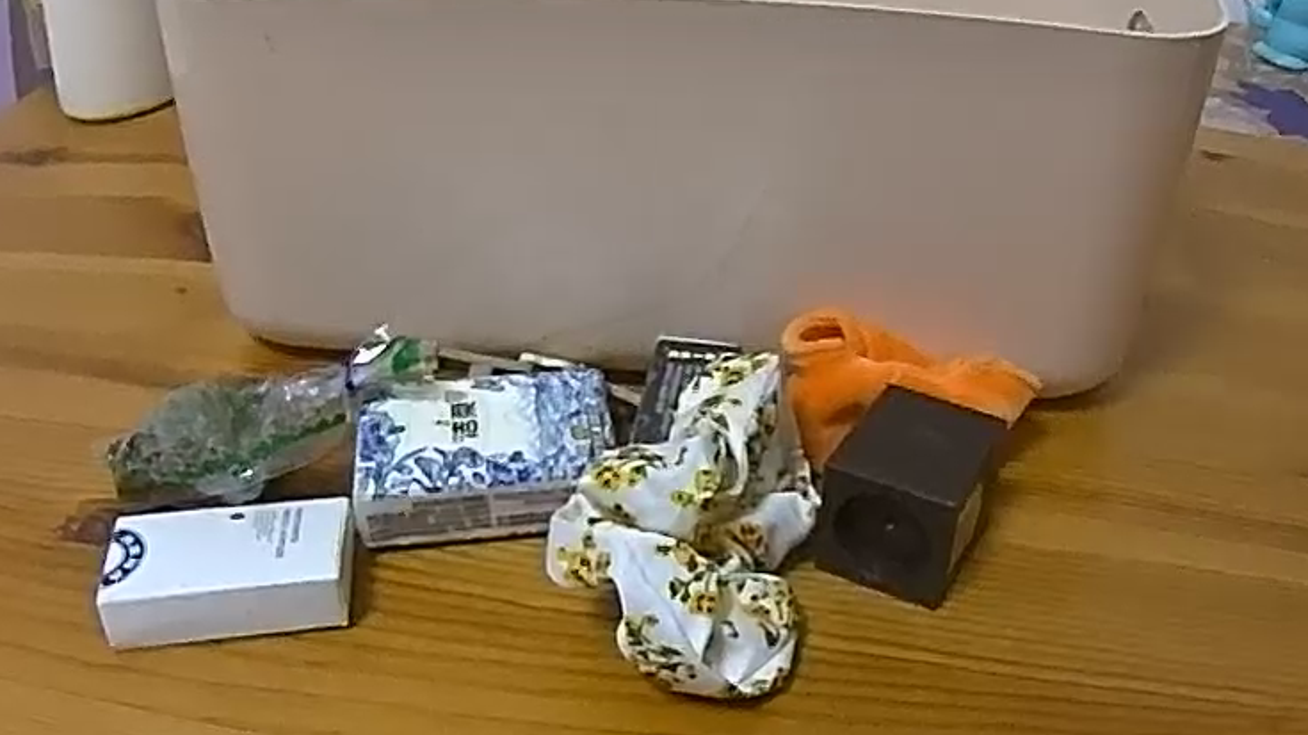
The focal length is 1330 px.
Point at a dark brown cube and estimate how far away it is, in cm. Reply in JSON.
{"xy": [910, 472], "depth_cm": 30.4}
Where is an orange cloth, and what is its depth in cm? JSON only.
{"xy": [842, 360], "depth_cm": 33.8}
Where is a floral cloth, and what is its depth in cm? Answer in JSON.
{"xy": [693, 520], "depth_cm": 28.3}
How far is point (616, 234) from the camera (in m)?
0.334
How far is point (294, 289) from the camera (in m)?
0.354
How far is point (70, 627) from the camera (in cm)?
28.9
